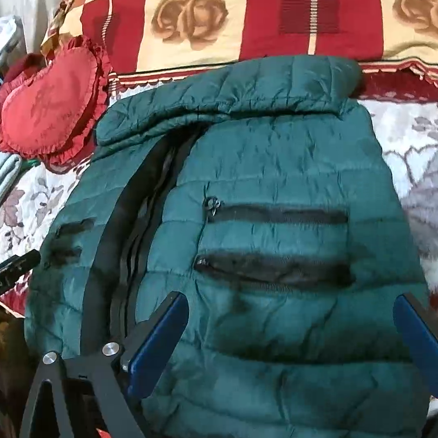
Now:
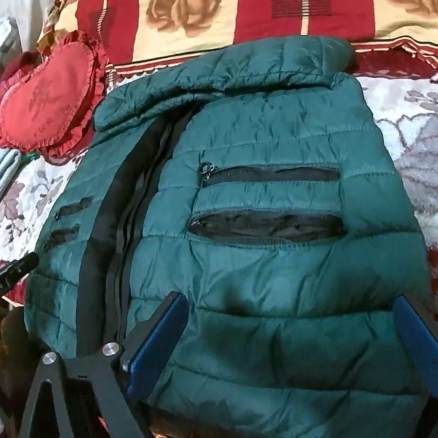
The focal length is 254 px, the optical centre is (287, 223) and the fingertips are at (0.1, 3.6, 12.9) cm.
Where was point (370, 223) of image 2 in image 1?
[376, 273]
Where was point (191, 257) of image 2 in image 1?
[197, 298]
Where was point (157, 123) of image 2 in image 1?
[160, 145]
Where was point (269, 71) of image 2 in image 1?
[276, 95]
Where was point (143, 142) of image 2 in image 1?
[146, 166]
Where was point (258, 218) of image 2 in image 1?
[265, 263]
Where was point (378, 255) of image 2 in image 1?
[383, 307]
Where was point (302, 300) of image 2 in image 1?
[309, 347]
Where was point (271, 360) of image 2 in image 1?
[276, 400]
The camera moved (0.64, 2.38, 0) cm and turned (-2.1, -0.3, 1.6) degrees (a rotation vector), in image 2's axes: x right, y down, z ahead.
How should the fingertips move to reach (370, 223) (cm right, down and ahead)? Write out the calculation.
Match in image 1: (376, 273)
Lens distortion: too large to triangulate
Depth ≈ 14.9 cm
Right of the camera ≈ 5.1 cm
Down from the camera ≈ -0.1 cm
Offset = (right, down, depth) - fingertips = (5.1, -0.1, 14.9) - (0.1, 3.6, 12.9) = (5.0, -3.7, 2.0) cm
Would the fingertips close on that exact spot? no
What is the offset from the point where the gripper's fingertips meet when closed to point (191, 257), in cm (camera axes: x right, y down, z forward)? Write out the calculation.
Match in image 1: (197, 298)
Lens distortion: too large to triangulate
Depth ≈ 16.4 cm
Right of the camera ≈ -6.6 cm
Down from the camera ≈ 2.3 cm
Offset = (right, down, depth) - fingertips = (-6.6, 2.3, 16.4) - (0.1, 3.6, 12.9) = (-6.7, -1.3, 3.5) cm
Would the fingertips close on that exact spot? no
